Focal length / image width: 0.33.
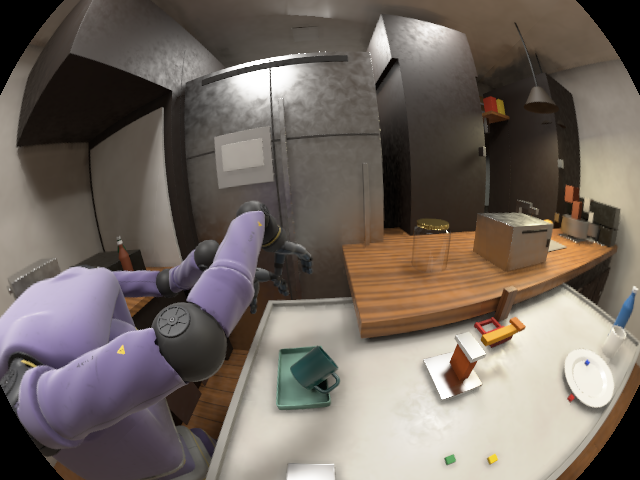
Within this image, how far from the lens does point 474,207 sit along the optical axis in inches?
52.43

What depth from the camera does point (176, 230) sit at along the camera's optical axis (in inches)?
45.54

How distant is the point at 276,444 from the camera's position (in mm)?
319

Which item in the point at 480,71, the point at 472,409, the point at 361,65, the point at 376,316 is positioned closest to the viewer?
the point at 472,409

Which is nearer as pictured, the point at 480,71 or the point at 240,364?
the point at 240,364

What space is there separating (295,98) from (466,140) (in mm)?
1240

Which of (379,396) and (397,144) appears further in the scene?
(397,144)

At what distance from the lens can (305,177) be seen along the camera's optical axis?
3.960 feet

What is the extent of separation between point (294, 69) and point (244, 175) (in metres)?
0.744

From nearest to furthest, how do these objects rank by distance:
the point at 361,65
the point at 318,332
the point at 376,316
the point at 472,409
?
the point at 472,409 → the point at 376,316 → the point at 318,332 → the point at 361,65

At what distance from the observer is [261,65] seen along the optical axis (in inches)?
38.20

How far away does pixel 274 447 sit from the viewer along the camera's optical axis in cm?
31.1

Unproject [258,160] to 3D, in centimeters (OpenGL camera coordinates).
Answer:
(-36.2, 46.8, -115.1)

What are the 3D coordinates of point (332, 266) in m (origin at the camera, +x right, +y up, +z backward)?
(0.082, -0.173, -1.376)

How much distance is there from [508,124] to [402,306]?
2.825m

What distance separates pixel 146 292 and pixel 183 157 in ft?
3.402

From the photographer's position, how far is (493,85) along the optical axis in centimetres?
193.1

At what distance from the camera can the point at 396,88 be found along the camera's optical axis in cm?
120.5

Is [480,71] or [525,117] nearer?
[525,117]

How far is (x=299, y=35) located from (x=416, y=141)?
1.710m

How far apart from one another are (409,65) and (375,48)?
1.642ft

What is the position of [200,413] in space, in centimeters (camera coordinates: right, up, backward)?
(-84.1, -122.1, -96.1)

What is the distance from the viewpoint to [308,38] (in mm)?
1525
